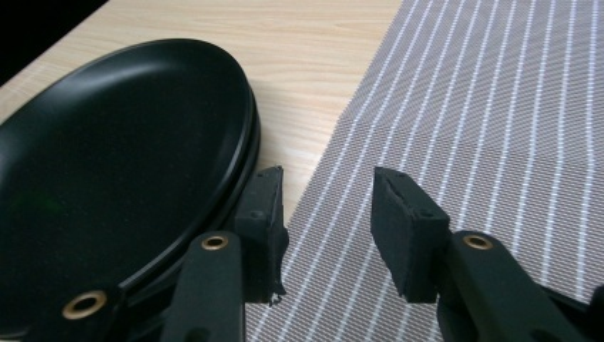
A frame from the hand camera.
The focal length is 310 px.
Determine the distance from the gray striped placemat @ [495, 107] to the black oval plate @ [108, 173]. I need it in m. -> The distance from the gray striped placemat @ [495, 107] to the black oval plate @ [108, 173] is 0.273 meters.
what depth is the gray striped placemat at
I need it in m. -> The gray striped placemat is at a depth of 0.198 meters.
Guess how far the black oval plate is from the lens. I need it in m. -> The z-distance from the camera to the black oval plate is 0.229 meters.
